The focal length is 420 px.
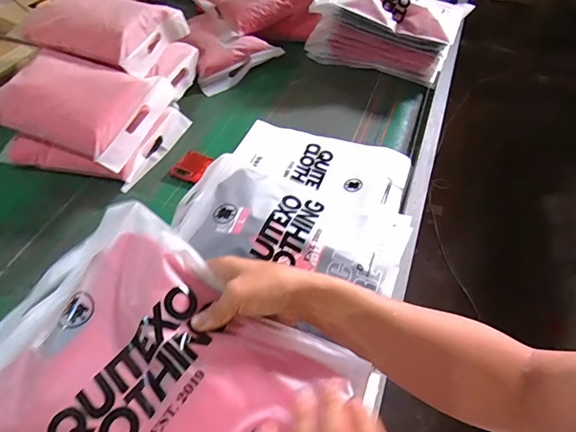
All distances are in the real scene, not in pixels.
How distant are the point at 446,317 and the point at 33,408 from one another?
0.385m

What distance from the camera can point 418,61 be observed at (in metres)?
1.036

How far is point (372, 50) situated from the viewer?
41.64 inches

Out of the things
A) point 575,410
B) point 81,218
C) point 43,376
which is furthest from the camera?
point 81,218

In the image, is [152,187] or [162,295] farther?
[152,187]

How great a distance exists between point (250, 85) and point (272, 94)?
0.222 feet

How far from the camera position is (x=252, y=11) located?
1.090 m

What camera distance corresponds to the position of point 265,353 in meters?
0.402

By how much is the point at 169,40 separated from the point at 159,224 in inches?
26.72

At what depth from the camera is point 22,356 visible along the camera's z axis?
0.399 meters

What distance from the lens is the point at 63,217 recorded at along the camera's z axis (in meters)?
0.819

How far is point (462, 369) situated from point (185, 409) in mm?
248

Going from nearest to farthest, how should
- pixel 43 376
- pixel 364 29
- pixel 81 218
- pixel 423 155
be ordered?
pixel 43 376 < pixel 81 218 < pixel 423 155 < pixel 364 29

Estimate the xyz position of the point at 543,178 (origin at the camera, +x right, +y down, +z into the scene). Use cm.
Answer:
(116.1, -17.1, 184.8)

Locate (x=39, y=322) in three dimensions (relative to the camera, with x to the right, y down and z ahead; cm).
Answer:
(-24.6, 10.6, 42.4)

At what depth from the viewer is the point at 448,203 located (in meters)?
2.035

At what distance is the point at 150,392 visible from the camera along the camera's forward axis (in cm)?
37.0

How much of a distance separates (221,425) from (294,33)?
1.103 m

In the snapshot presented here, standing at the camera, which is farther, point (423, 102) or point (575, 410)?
point (423, 102)

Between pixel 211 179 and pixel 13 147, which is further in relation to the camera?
pixel 13 147

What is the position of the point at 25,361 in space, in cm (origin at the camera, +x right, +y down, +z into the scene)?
(-24.1, 13.4, 39.4)

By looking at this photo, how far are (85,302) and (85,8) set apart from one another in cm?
73.5

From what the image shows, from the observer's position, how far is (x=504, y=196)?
6.395 feet
